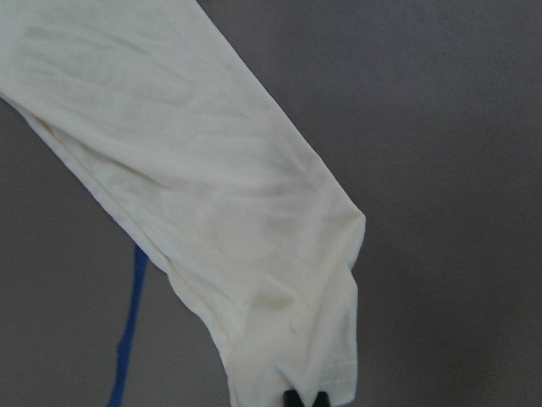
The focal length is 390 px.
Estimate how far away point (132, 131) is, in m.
0.268
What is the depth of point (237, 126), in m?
0.254
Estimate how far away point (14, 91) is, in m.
0.281
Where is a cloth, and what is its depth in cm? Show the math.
Position in the image: (134, 89)
Opposite edges: (130, 235), (286, 117)
Apparent size = sqrt((286 - 130)**2 + (235 - 117)**2) = 196 px
True size ~ 13.2 cm
Distance = focal length * true size / apparent size = 390 * 13.2 / 196 = 26.3 cm
